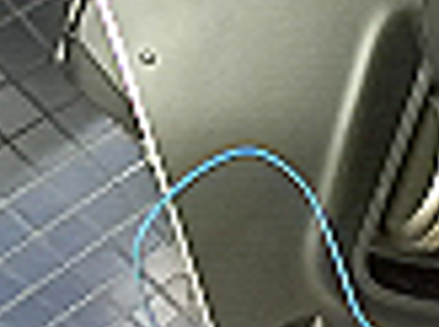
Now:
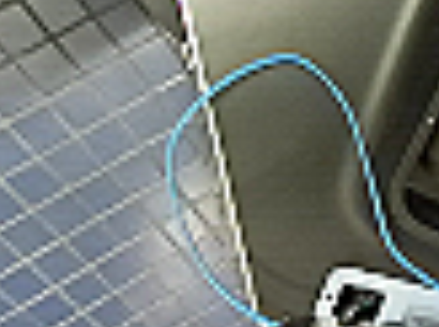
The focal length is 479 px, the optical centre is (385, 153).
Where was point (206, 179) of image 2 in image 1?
[172, 262]
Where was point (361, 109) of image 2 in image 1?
[318, 186]
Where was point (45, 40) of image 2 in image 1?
[0, 143]
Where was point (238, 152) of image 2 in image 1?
[203, 243]
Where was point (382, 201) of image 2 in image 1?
[349, 272]
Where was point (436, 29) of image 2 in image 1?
[378, 107]
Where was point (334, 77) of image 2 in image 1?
[290, 162]
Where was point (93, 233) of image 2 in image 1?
out of view
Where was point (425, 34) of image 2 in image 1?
[369, 113]
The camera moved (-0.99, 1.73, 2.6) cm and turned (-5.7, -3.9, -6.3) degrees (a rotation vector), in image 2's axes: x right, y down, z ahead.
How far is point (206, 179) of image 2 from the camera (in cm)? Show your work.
Match in image 1: (172, 262)
Lens distortion: small
Without the rotation = (172, 262) rotated by (5.7, 3.9, 6.3) degrees = (205, 190)
Parallax in y = 190 - 179 = 11 px
Pixels from centre = 190 - 153 = 37 px
Depth = (focal length * move down - pixels from centre * move ahead) / parallax = (479 * 1.73 - 37 * 2.6) / 11 = (828.67 - 96.2) / 11 = 732.47 / 11 = 66.6 cm
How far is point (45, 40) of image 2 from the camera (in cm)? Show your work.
Match in image 1: (0, 143)
Lens distortion: too large to triangulate
Depth by eye: about 55.1 cm
